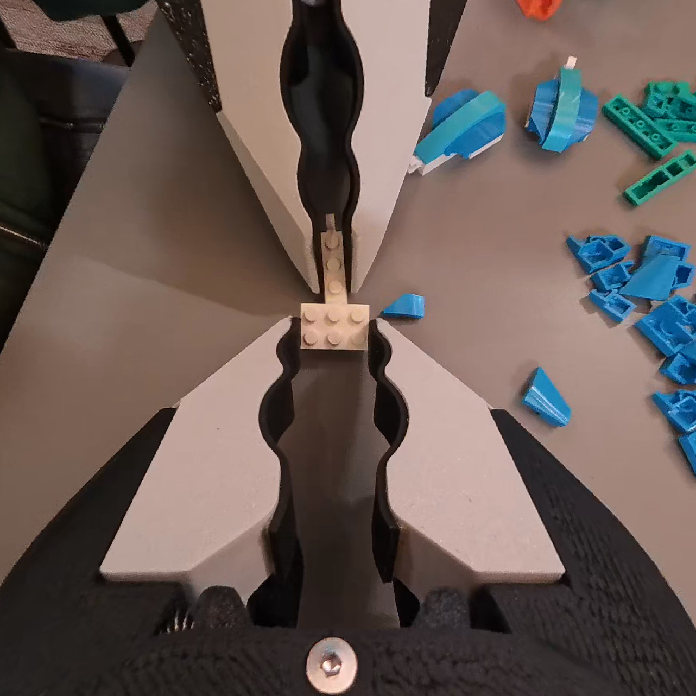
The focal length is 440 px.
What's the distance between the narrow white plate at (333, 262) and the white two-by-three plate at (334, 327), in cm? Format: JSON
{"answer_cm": 2.4}
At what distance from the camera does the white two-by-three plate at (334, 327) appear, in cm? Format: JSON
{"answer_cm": 15.3}
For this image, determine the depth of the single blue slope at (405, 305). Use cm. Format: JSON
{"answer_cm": 16.1}
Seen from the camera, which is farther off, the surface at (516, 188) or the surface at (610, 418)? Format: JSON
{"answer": "surface at (516, 188)"}
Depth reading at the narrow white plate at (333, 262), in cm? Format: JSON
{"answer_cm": 15.8}
